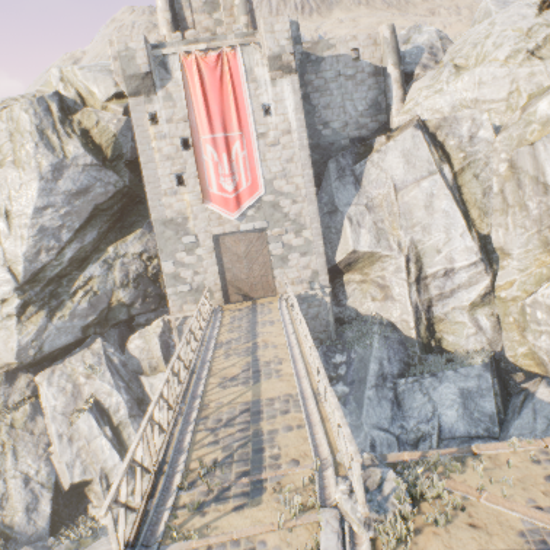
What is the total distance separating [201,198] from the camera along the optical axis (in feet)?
83.2

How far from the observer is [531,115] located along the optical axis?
22.2 meters

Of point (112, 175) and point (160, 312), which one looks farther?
point (160, 312)

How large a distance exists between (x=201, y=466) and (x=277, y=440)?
185 cm

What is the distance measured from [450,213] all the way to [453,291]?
4.16 metres

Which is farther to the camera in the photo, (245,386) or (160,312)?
(160,312)

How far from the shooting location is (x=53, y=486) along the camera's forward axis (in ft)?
79.6

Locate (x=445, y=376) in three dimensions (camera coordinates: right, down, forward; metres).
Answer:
(8.18, 4.74, 22.11)

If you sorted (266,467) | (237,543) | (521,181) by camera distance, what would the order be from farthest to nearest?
(521,181), (266,467), (237,543)

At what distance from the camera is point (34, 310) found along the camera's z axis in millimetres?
25581

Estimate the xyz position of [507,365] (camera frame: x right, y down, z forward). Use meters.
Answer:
(11.11, 4.27, 21.97)

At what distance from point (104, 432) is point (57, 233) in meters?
10.6

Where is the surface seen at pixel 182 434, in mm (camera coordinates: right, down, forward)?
(-2378, 4109, 12620)

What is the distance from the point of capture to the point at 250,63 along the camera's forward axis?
24.2 m

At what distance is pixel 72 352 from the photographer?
26.6 metres

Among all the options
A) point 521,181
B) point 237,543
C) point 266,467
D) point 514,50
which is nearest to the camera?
point 237,543

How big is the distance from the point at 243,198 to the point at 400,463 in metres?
18.1

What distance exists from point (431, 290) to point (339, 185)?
8.19 meters

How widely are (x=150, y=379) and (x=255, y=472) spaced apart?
1691cm

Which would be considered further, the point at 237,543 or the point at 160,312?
the point at 160,312

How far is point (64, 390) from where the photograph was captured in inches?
1012

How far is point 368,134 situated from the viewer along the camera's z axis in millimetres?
28063

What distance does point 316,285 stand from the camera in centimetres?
2653
